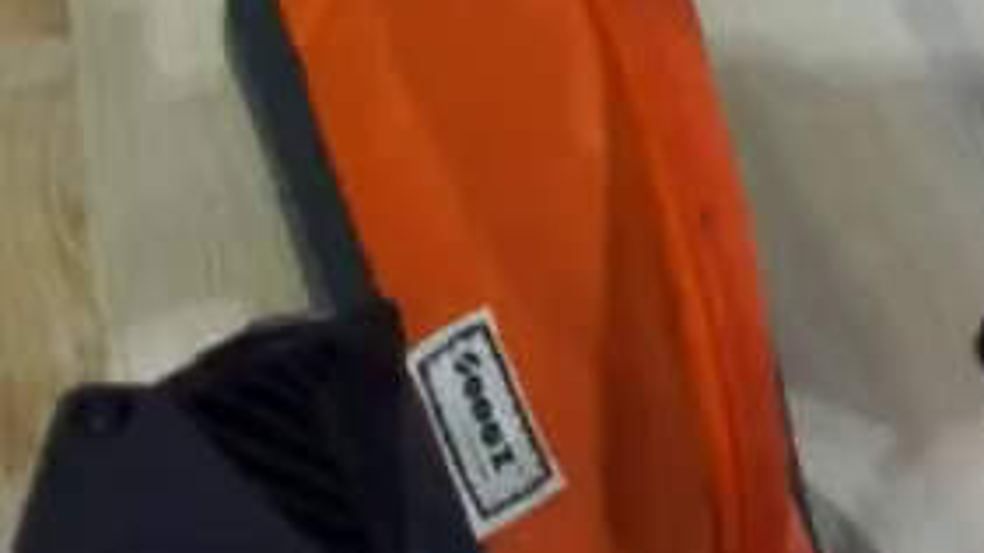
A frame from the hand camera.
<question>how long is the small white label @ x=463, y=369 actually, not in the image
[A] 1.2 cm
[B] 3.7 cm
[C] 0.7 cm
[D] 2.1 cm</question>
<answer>B</answer>
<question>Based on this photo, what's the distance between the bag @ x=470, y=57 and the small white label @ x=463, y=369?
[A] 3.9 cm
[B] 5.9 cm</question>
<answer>B</answer>
